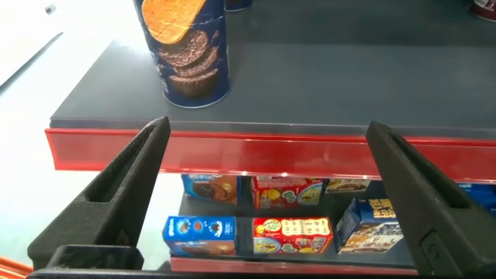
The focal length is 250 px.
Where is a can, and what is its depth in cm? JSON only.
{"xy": [183, 27], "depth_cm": 18.1}
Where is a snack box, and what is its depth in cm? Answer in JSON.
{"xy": [290, 235], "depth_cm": 46.4}
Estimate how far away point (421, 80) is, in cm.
25.1
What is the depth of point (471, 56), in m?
0.279
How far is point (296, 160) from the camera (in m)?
0.220
